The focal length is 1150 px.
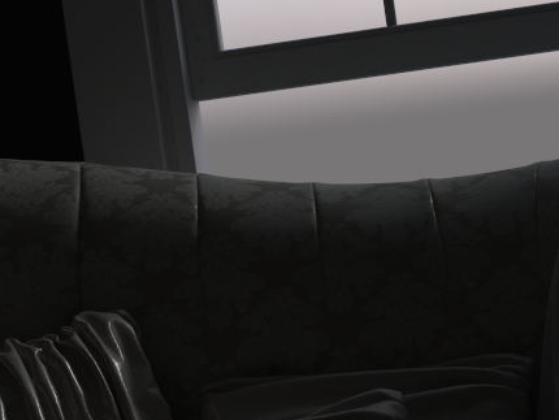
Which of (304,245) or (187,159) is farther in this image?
(187,159)

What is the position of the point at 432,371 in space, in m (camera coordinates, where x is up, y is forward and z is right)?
(-0.25, 1.80, 0.24)

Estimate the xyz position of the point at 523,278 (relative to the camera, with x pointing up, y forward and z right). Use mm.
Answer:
(-115, 1884, 402)

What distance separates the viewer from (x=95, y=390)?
181 cm

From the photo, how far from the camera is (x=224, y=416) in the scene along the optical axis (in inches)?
72.8

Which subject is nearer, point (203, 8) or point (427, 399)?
point (427, 399)

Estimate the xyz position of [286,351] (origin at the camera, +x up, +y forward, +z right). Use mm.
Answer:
(-235, 1944, 13)

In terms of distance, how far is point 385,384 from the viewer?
5.96 ft

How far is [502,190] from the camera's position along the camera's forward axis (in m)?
1.99

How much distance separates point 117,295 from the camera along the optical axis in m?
2.00

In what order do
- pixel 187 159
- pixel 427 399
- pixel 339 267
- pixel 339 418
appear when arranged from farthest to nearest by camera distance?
pixel 187 159 → pixel 339 267 → pixel 427 399 → pixel 339 418

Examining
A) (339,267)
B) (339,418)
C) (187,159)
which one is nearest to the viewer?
(339,418)

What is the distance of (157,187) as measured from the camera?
2110 mm

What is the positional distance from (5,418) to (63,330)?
0.20m

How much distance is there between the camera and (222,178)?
85.5 inches

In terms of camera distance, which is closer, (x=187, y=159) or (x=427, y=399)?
(x=427, y=399)

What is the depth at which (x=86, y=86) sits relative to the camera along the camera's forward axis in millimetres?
2591

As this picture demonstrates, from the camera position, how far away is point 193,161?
2.59 metres

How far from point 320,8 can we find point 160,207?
74 centimetres

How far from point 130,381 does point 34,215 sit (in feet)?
1.20

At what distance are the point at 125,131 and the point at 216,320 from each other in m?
0.74

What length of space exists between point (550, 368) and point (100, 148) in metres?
1.23

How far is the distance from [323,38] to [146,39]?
1.27ft
